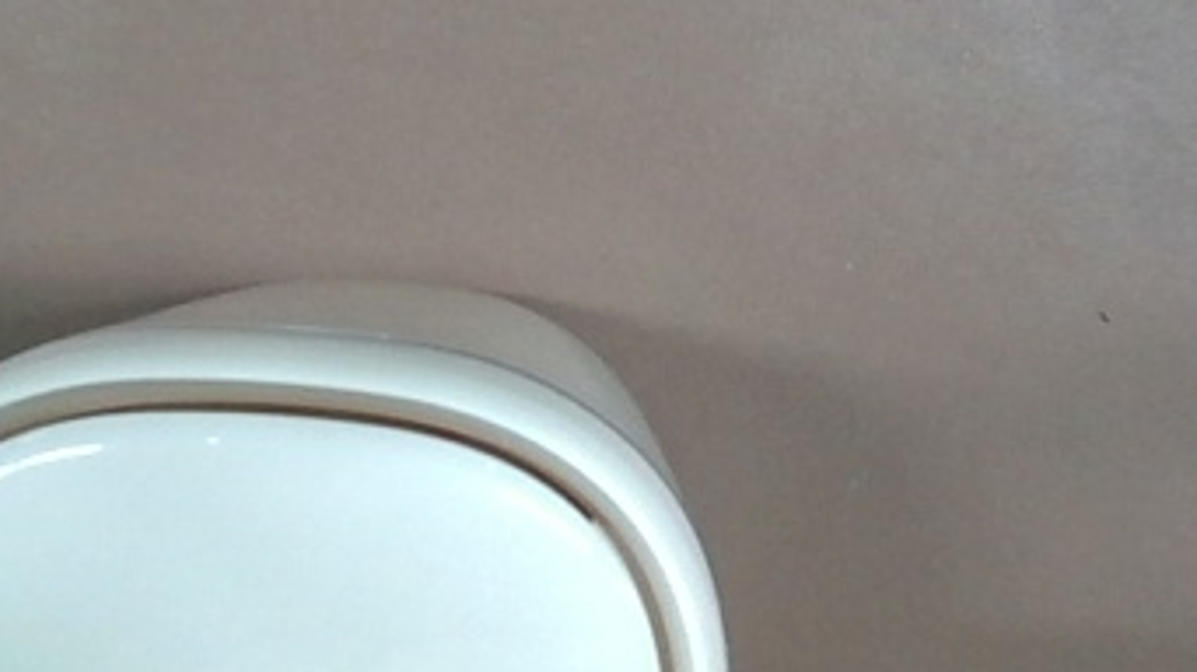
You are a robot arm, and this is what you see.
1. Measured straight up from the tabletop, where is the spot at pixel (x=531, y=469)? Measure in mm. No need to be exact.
134 mm.
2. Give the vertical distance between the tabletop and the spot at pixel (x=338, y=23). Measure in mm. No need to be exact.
0 mm.
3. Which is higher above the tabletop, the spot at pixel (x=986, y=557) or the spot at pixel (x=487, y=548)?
The spot at pixel (x=487, y=548).
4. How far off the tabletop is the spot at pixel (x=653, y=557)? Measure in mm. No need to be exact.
134 mm.
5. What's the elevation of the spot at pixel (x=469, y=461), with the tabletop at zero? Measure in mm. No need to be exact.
135 mm.
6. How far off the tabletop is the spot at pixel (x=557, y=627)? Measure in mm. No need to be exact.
135 mm.
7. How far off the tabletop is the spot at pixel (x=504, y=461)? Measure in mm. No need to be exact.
134 mm.
